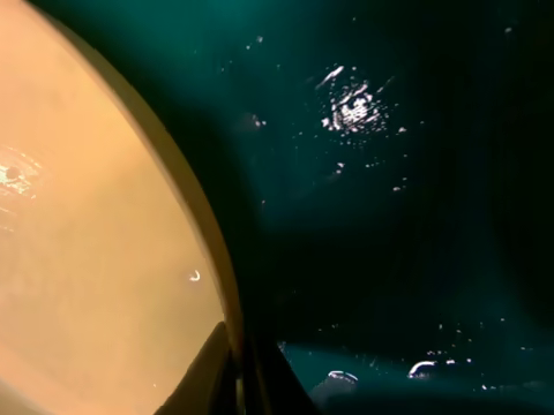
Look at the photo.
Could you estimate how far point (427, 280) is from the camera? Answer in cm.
around 8.6 cm
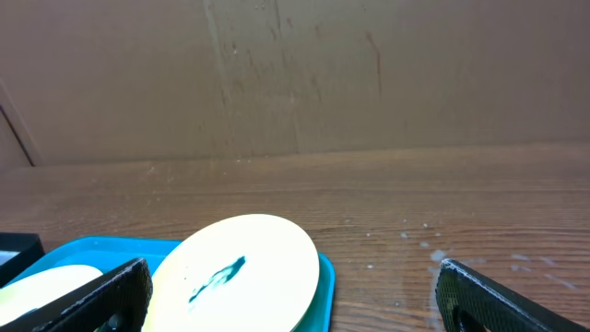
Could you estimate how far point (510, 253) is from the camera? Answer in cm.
around 31.8 cm
